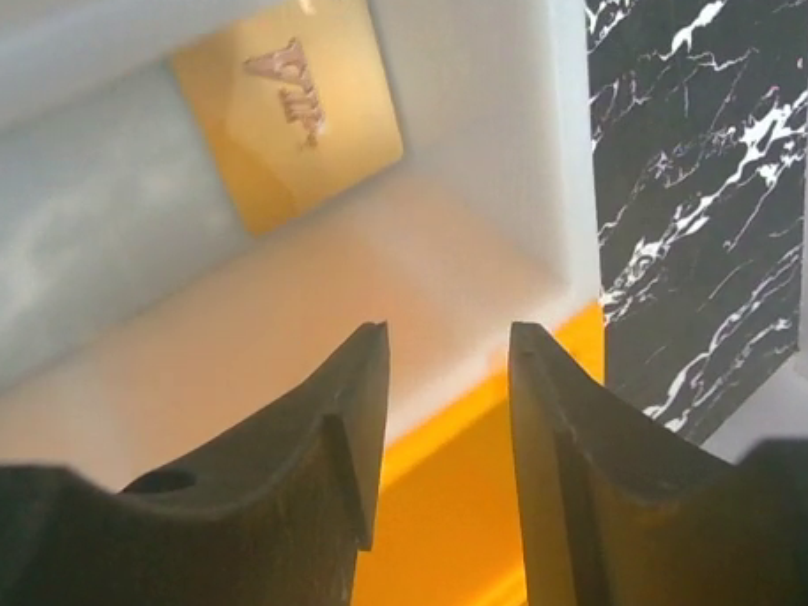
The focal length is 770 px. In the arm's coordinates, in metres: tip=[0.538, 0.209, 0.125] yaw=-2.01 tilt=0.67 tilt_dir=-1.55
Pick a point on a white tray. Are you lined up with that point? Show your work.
White tray: pixel (487, 73)
Where the gripper would land if lowered vertically: (257, 161)
Offset right in the image ≈ 0.033 m
Offset up in the image ≈ 0.035 m
Image right, in the arm's axes = (cos(yaw), sin(yaw)) = (cos(-2.01), sin(-2.01)) = (-0.425, -0.905)
Image up, in the arm's axes = (-sin(yaw), cos(yaw)) = (0.905, -0.425)
Move = offset right · image right + offset up · image up = 0.033 · (-0.425, -0.905) + 0.035 · (0.905, -0.425) = (0.018, -0.045) m
Target = tip + move = (0.538, 0.209) + (0.018, -0.045) = (0.556, 0.164) m
Length of the move = √(0.018² + (-0.045)²) = 0.048 m
Lined up (within 0.02 m)? 0.048 ≥ 0.02, so no
